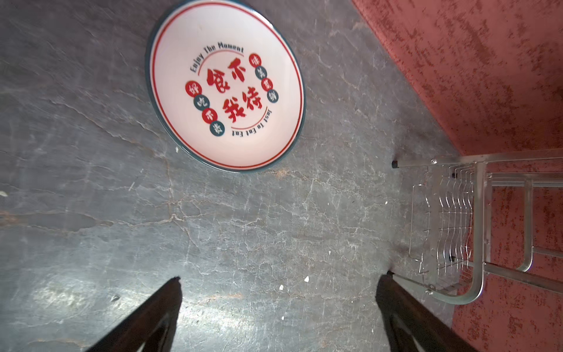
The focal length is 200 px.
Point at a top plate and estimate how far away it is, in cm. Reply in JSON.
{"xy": [225, 81], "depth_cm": 25.4}
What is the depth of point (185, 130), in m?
0.22
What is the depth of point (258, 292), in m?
0.28
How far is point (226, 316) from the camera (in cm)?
25.9
